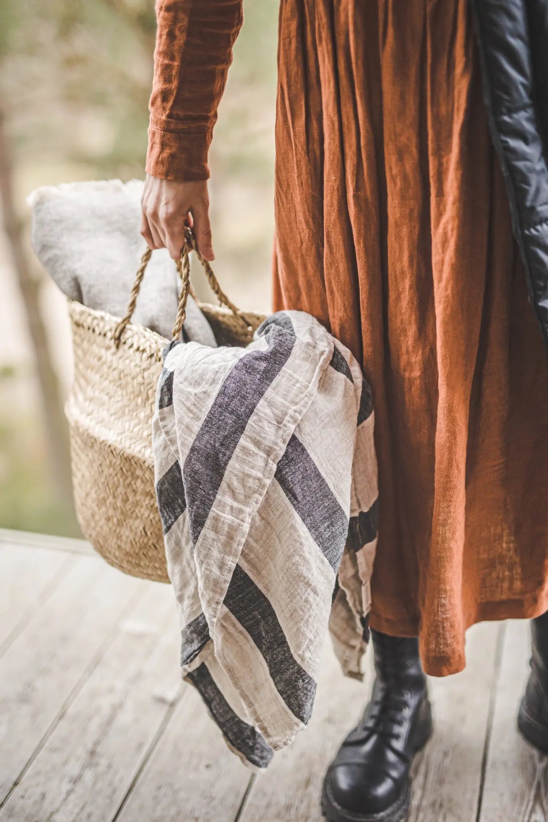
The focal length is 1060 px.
Query: Estimate depth: the woven straw basket.
Result: The woven straw basket sits about 1100mm away.
